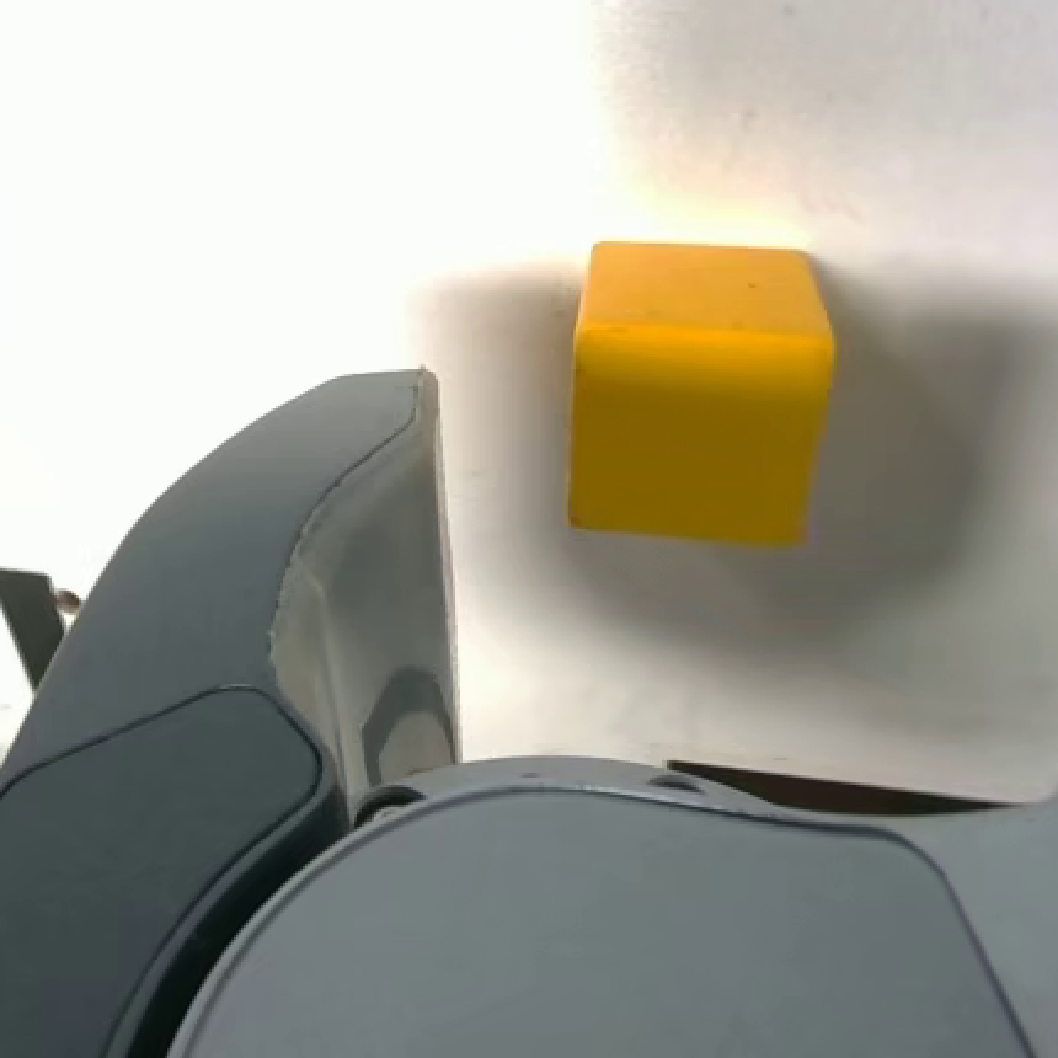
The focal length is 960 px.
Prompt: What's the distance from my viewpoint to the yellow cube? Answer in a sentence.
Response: Relative to the camera, the yellow cube sits at a depth of 6.0 inches.

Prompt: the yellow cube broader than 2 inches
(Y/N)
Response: N

